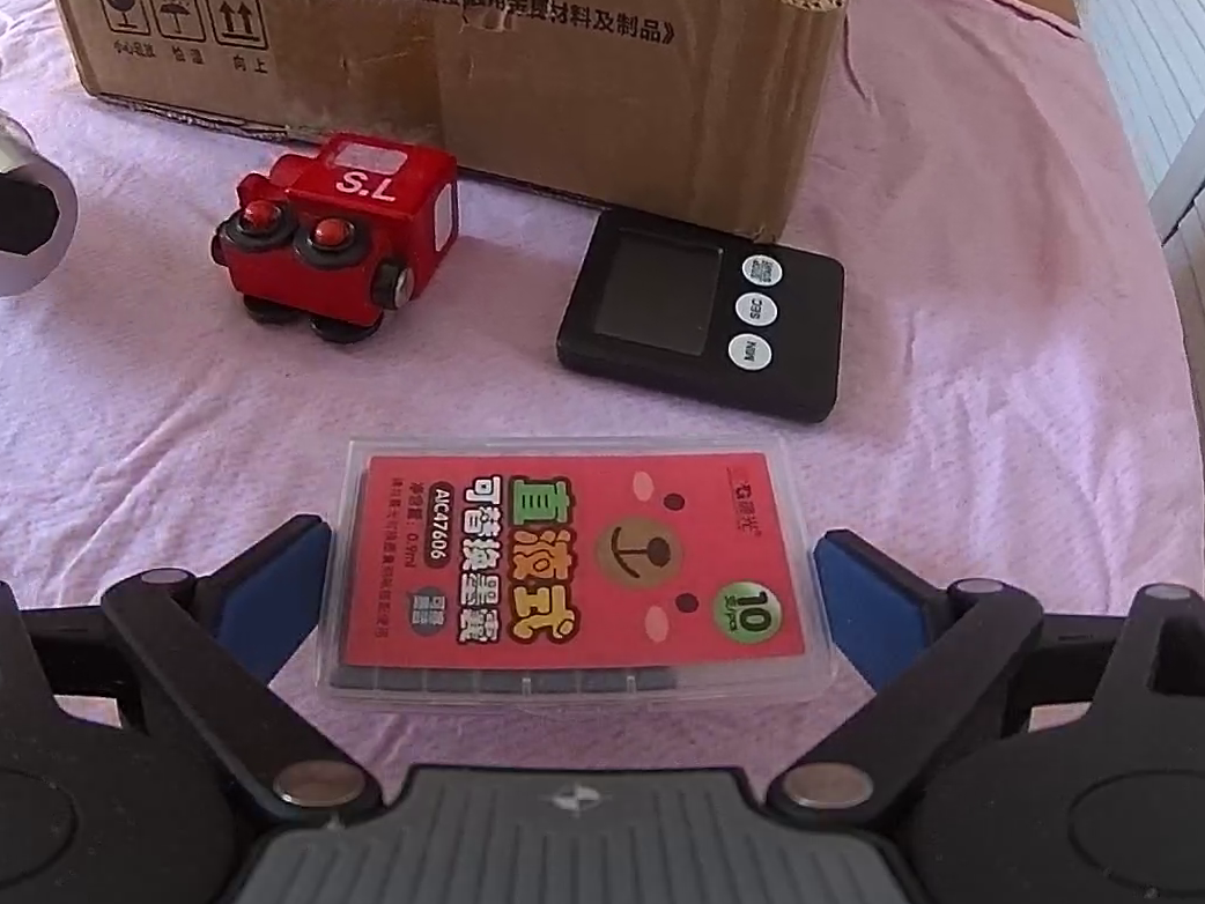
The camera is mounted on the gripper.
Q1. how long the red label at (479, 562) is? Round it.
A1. 7 centimetres.

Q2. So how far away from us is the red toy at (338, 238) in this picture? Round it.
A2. 19 centimetres.

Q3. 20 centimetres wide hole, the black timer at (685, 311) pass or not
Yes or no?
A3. Yes.

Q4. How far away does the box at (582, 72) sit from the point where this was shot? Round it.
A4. 21 centimetres.

